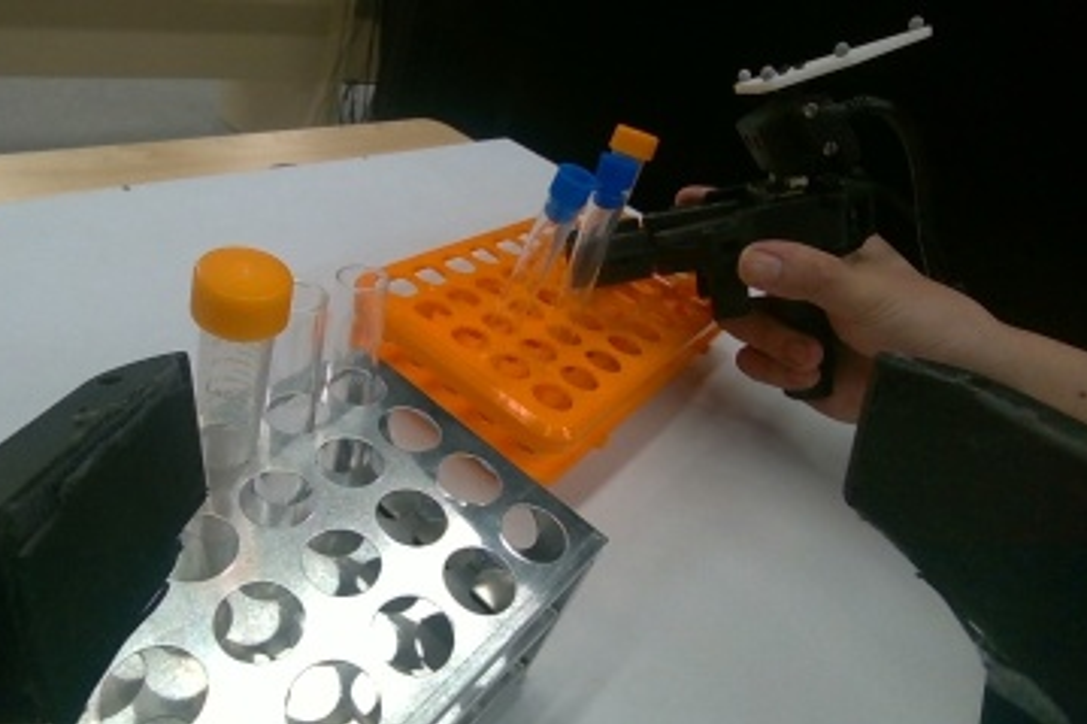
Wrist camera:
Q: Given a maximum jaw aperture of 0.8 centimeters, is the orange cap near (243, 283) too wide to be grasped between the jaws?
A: yes
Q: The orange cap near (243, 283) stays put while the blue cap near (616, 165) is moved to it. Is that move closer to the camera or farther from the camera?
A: closer
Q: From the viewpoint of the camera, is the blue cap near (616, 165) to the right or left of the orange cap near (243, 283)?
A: right
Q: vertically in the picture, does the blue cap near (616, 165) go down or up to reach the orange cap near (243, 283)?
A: down
